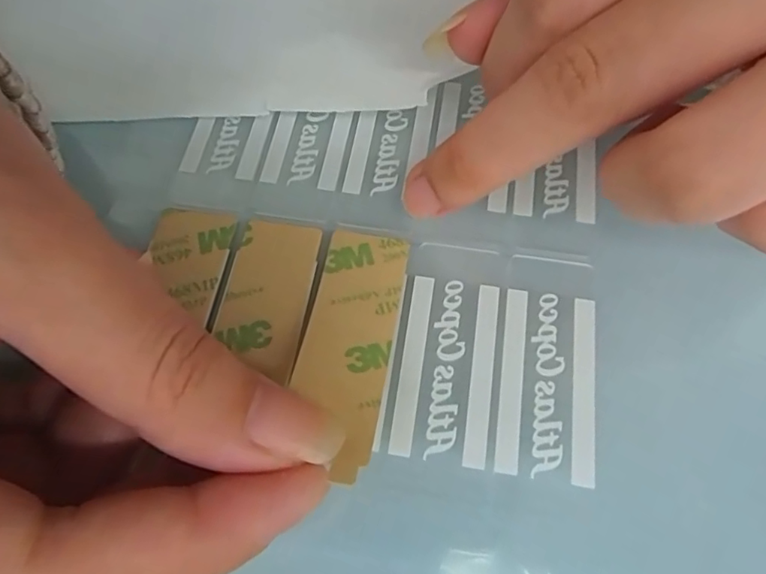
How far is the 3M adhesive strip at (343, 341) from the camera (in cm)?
11.6
